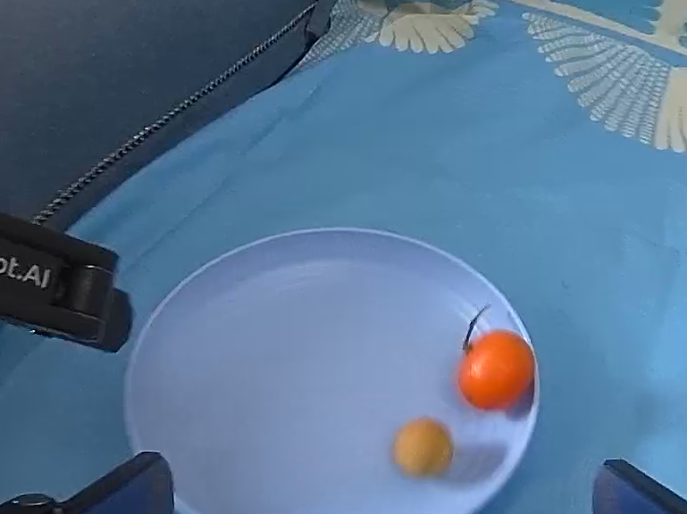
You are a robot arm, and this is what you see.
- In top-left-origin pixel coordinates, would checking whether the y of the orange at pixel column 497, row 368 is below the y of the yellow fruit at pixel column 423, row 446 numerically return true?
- yes
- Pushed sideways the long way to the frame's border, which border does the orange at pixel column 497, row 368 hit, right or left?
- left
